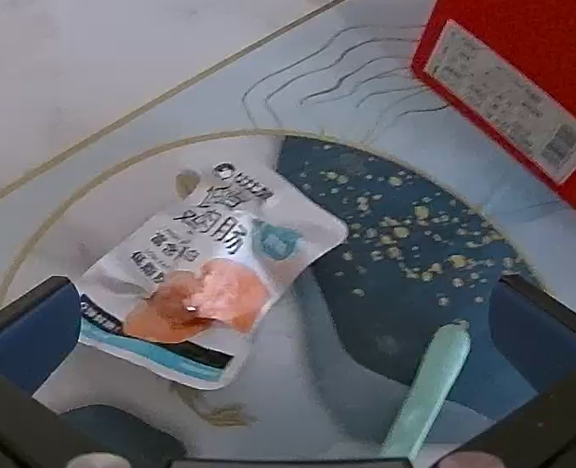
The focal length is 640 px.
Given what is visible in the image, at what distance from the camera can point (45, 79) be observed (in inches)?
11.59

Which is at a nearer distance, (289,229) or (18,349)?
(18,349)

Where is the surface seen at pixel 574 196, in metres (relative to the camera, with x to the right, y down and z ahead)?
(0.153, -0.016, 0.316)

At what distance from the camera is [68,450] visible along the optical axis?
0.07 metres

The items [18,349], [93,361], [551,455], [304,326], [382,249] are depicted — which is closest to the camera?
[551,455]

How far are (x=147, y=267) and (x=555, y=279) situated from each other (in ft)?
0.63

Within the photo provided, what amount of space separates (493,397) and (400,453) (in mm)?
53

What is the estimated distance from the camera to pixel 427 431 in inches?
9.23

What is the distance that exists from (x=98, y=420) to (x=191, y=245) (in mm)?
78

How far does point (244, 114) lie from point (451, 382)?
0.16 m

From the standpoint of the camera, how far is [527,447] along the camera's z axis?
6.9 centimetres

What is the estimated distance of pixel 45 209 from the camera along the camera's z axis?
259 millimetres

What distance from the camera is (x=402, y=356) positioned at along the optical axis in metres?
0.26

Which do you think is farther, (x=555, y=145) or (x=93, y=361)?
(x=555, y=145)

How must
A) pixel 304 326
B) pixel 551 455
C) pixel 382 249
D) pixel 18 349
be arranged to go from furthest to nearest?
pixel 382 249, pixel 304 326, pixel 18 349, pixel 551 455

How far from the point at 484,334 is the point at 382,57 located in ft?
0.57

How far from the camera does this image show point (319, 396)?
9.54 inches

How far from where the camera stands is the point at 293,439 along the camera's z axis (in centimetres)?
23.1

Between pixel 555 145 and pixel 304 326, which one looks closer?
pixel 304 326

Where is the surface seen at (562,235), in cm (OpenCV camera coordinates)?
(14.2, 0.5, 30.9)

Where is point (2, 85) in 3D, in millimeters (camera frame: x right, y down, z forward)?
(-142, -70, 287)

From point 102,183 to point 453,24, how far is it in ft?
0.63

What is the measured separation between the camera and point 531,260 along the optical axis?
0.975 ft
